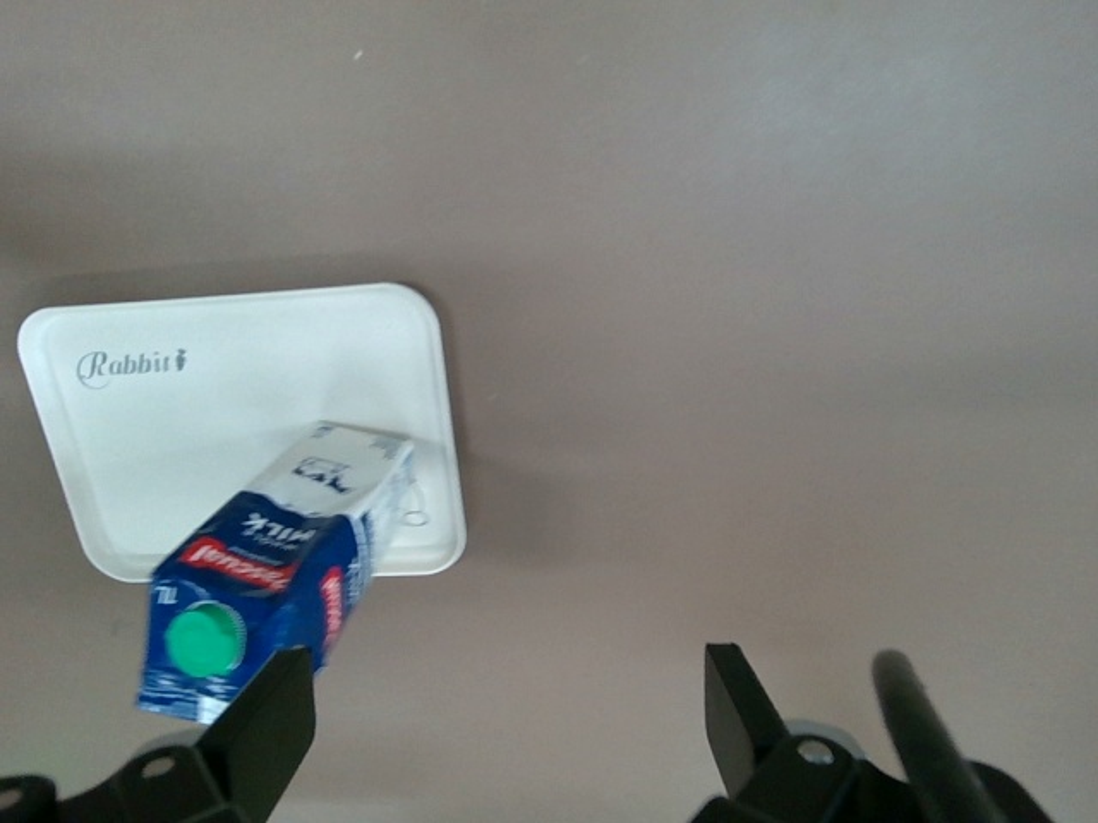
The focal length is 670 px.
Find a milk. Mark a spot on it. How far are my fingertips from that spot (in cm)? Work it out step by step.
Where the fingertips would meet: pixel (509, 655), depth ~ 16.4 cm
Milk: pixel (275, 547), depth ~ 34.2 cm
Forward = object depth - fingertip depth = 34.2 - 16.4 = 17.8 cm
Right of the fingertips ~ -13.3 cm
Down from the fingertips ~ 0.9 cm
Straight-line distance = sqrt(forward**2 + right**2 + down**2) = sqrt(17.8**2 + (-13.3)**2 + 0.9**2) = 22.2 cm
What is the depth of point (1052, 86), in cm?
38.4
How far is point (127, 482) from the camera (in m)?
0.51
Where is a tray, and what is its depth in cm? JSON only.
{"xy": [208, 395], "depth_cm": 47.9}
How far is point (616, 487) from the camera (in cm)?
48.3
